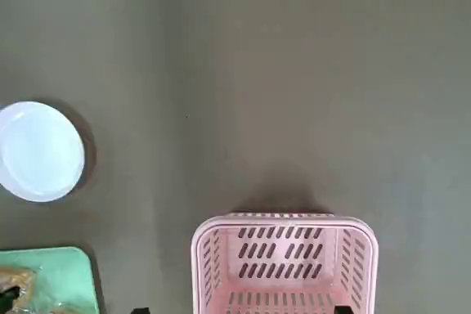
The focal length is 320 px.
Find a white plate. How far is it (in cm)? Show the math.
Location: (42, 154)
Opposite edges: (42, 104), (42, 201)
Size in pixels = 201 - 104 = 97 px
Actual size ≈ 18.2 cm
Depth = focal length · actual size / size in pixels = 320 · 18.2 / 97 = 60.0 cm
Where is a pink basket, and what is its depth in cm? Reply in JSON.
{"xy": [273, 273], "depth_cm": 63.1}
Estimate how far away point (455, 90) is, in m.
0.560
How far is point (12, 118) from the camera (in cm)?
58.3
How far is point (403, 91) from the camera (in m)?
0.563
